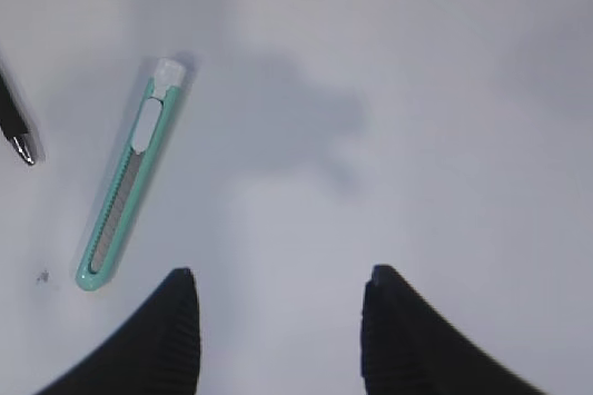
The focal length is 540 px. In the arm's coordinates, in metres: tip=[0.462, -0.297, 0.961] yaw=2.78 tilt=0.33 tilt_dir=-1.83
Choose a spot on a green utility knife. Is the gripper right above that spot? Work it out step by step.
Green utility knife: at (117, 216)
Where the gripper would land: (283, 182)
Gap right in the image ≈ -0.088 m
Gap up in the image ≈ -0.017 m
Image right, in the arm's axes = (cos(yaw), sin(yaw)) = (cos(2.78), sin(2.78)) = (-0.935, 0.354)
Image up, in the arm's axes = (-sin(yaw), cos(yaw)) = (-0.354, -0.935)
Move = gap right × image right + gap up × image up = -0.088 × (-0.935, 0.354) + (-0.017) × (-0.354, -0.935) = (0.088, -0.015) m
New position = tip + move = (0.462, -0.297) + (0.088, -0.015) = (0.550, -0.312) m
Length of the move = √(0.088² + (-0.015)²) = 0.089 m
Lined up (within 0.02 m)? 0.089 ≥ 0.02, so no
